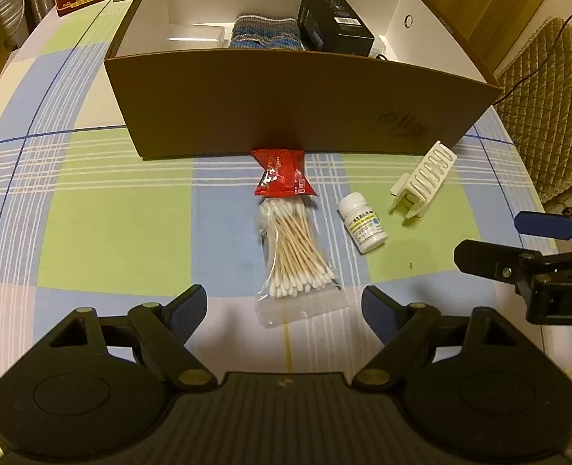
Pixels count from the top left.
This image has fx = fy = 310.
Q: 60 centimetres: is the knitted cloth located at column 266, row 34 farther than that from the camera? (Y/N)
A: N
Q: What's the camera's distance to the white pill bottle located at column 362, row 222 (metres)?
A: approx. 0.244 metres
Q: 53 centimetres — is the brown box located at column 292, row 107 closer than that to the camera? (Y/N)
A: Y
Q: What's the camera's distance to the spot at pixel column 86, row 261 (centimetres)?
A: approx. 21.7 centimetres
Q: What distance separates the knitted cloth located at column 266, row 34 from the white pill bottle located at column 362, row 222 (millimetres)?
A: approx. 261 millimetres
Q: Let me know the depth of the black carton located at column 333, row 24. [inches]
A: approx. 10.4 inches
